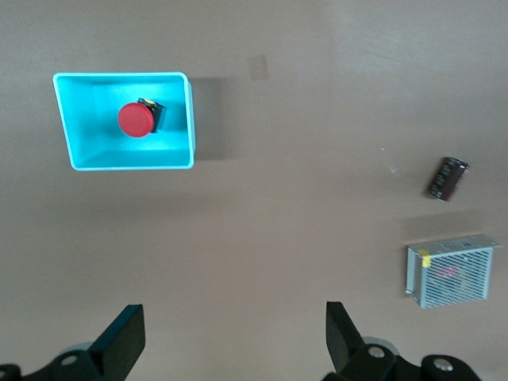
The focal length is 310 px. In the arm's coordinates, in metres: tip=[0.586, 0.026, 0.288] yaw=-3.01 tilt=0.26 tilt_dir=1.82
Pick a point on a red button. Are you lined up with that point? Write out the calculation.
Red button: at (136, 119)
Where the gripper would land: (242, 166)
Offset right in the picture ~ -0.115 m
Offset up in the picture ~ 0.078 m
Picture right, in the arm's axes = (cos(yaw), sin(yaw)) = (cos(-3.01), sin(-3.01)) = (-0.991, -0.131)
Picture up, in the arm's axes = (-sin(yaw), cos(yaw)) = (0.131, -0.991)
Move = offset right * picture right + offset up * picture up = -0.115 * (-0.991, -0.131) + 0.078 * (0.131, -0.991) = (0.124, -0.062) m
New position = tip + move = (0.586, 0.026) + (0.124, -0.062) = (0.710, -0.036) m
Length of the move = sqrt(0.124**2 + (-0.062)**2) = 0.139 m
Lined up (within 0.02 m)? 0.139 >= 0.02, so no
